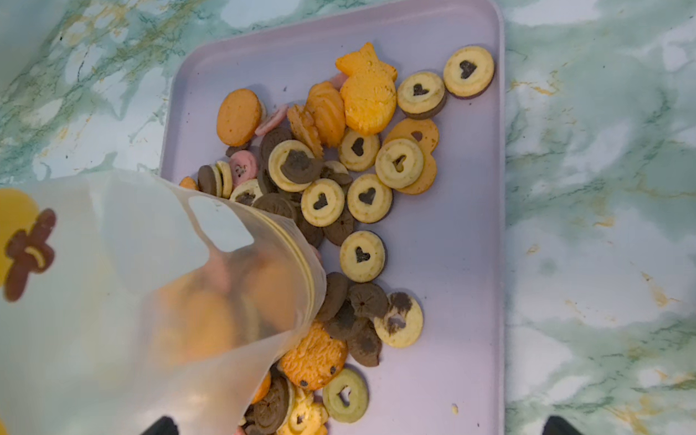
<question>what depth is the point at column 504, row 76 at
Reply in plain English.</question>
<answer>8.8 in.</answer>
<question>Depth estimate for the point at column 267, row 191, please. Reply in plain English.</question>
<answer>Approximately 9.9 in.</answer>
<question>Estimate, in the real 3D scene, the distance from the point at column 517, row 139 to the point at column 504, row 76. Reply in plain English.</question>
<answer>The distance is about 1.4 in.</answer>
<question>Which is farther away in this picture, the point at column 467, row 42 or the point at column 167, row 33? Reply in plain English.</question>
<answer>The point at column 167, row 33 is more distant.</answer>
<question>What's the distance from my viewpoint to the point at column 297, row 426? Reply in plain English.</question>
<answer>Roughly 9.1 in from the viewpoint.</answer>
